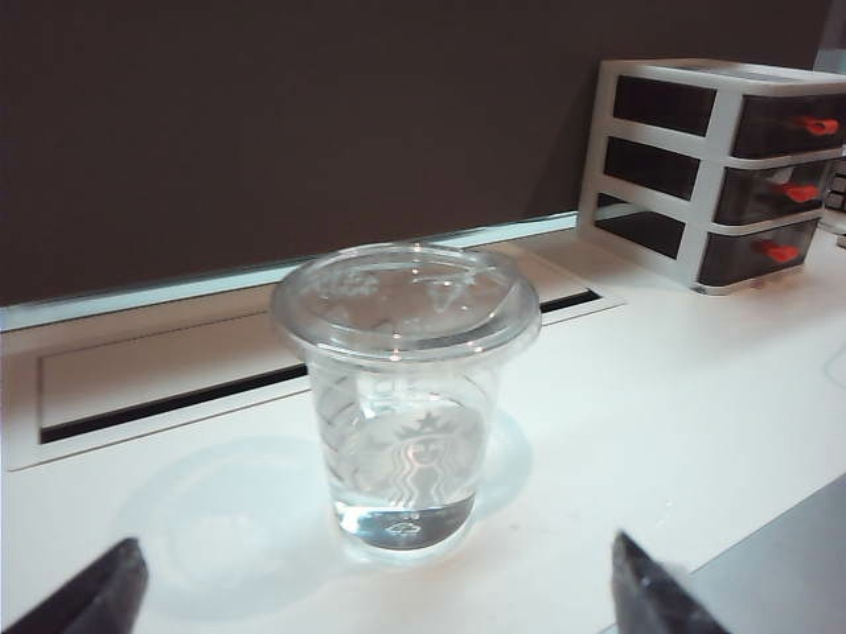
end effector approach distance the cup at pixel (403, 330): 4 in
